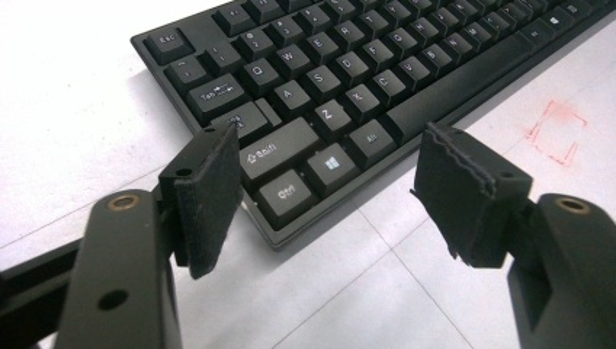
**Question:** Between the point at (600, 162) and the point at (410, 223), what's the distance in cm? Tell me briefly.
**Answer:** Somewhere around 12.7 cm.

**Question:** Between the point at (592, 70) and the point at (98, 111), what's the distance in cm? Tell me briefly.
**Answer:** Somewhere around 30.6 cm.

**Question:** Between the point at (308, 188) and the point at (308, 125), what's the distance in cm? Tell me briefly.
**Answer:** Somewhere around 2.9 cm.

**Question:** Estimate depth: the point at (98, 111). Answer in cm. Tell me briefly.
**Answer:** 15.3 cm or so.

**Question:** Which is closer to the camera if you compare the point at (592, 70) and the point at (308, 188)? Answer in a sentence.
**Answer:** The point at (308, 188) is closest.

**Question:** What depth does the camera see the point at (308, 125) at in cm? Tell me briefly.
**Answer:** Somewhere near 14.2 cm.

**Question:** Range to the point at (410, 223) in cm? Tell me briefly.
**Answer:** 14.8 cm or so.

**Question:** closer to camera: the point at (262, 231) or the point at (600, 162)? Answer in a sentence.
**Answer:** I'd say the point at (262, 231).

